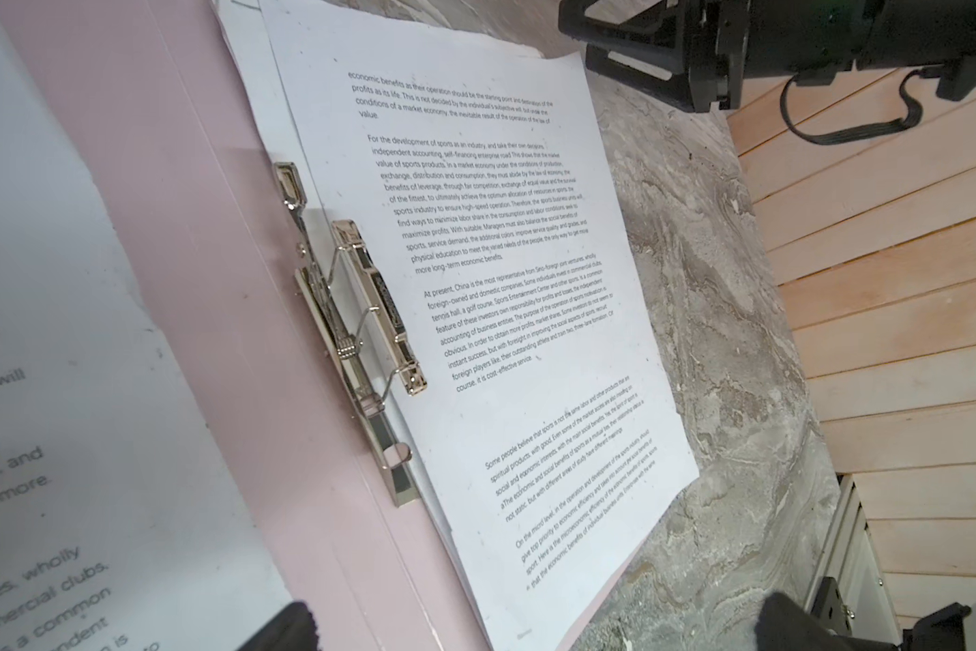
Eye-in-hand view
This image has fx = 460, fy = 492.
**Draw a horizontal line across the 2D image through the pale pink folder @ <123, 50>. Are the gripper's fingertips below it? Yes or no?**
yes

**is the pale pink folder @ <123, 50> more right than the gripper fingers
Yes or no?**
no

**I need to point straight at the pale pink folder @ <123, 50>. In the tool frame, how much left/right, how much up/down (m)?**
left: 0.137 meters; up: 0.106 meters

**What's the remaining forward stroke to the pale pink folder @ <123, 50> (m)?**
roughly 0.122 meters

